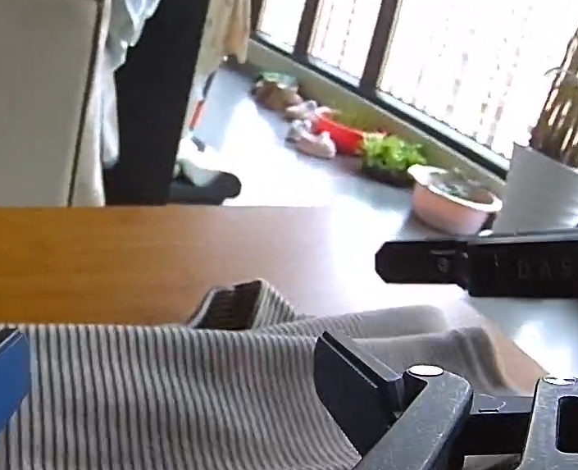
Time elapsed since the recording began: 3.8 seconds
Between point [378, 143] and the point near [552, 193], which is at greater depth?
point [378, 143]
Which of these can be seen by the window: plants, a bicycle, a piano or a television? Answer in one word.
Plants
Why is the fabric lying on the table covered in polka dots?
The fabric on the table has stripes, not polka dots.
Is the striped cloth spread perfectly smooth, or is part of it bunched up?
Partly bunched up
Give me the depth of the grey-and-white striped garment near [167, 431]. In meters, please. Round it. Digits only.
0.2
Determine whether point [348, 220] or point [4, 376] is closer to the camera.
point [4, 376]
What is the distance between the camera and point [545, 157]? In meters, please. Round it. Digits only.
1.7
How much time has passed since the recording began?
3.8 seconds
